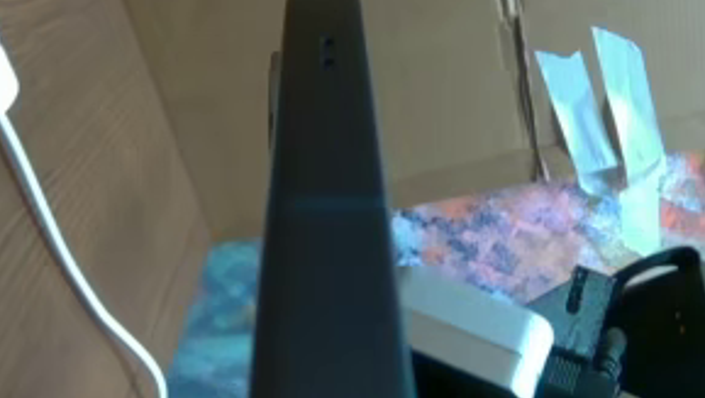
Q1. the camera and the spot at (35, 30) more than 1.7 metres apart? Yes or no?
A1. no

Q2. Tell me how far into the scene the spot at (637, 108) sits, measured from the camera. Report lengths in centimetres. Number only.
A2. 96.3

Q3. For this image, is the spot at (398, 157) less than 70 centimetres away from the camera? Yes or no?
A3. no

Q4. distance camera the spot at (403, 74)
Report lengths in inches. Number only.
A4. 37.4

